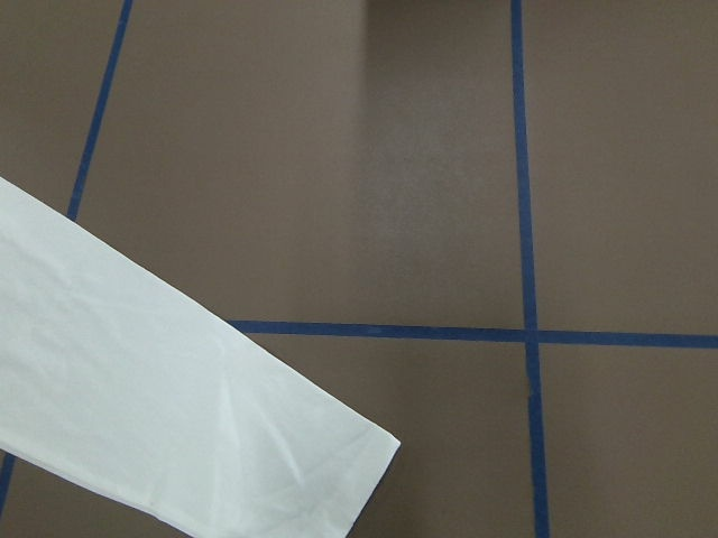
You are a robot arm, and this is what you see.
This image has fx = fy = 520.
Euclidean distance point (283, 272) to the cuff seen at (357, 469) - 165 mm
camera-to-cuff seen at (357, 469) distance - 376 mm
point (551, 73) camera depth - 473 mm
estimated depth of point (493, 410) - 383 mm
